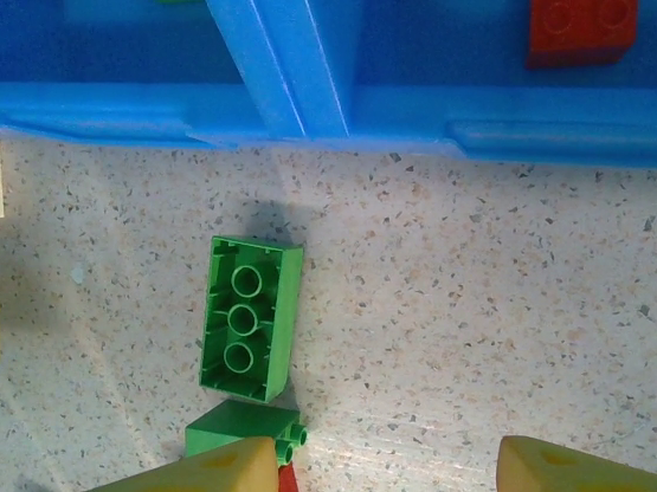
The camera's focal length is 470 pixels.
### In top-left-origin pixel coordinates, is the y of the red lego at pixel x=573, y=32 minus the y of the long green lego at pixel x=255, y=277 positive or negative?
Negative.

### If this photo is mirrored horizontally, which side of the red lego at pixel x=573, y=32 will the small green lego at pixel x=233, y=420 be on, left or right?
Right.

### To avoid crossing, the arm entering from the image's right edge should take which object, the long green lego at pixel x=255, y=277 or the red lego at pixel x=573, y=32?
The red lego.

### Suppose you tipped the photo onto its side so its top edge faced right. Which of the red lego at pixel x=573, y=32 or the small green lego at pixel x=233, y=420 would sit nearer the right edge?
The red lego.

